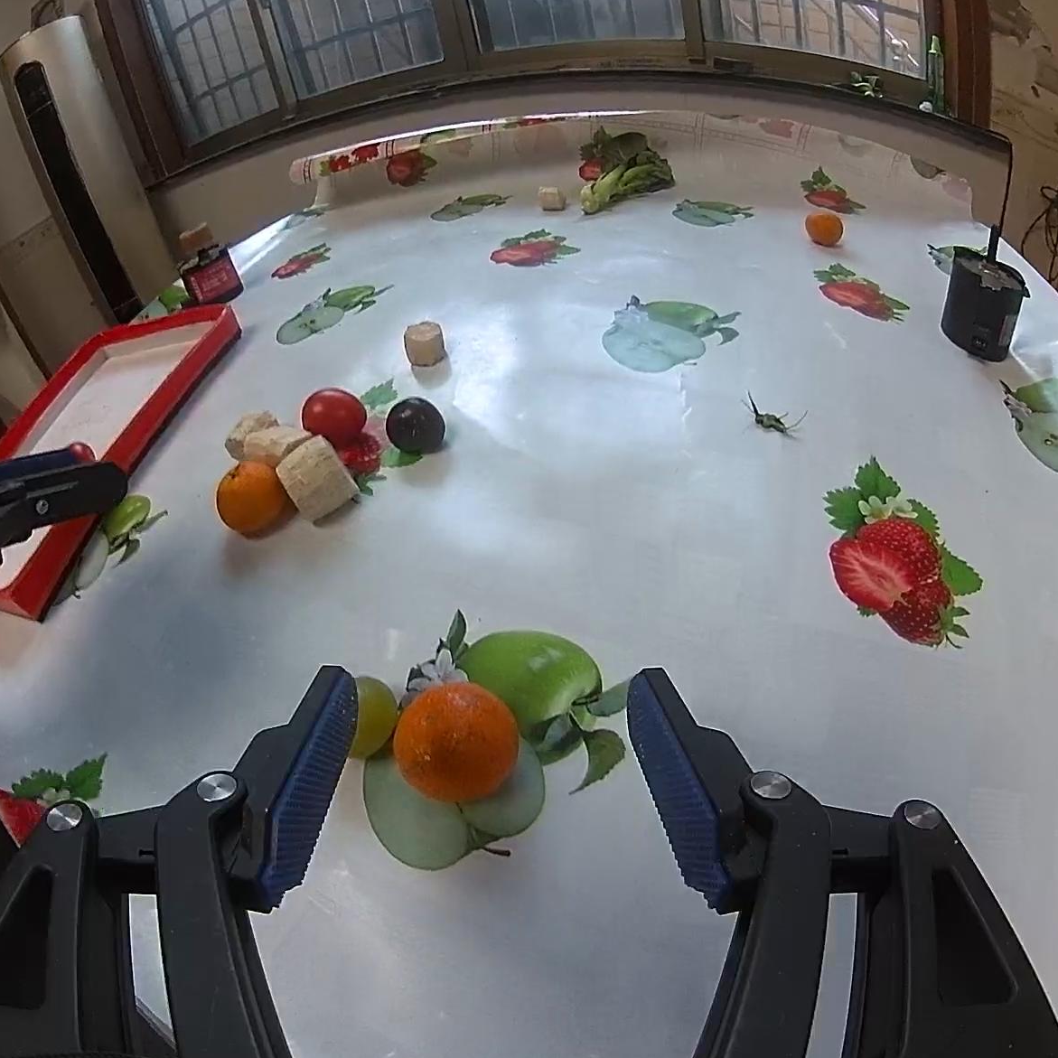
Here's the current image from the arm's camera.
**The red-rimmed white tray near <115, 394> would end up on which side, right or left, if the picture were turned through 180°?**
right

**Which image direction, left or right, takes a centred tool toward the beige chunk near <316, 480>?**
left

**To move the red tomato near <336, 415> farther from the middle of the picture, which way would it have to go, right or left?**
left

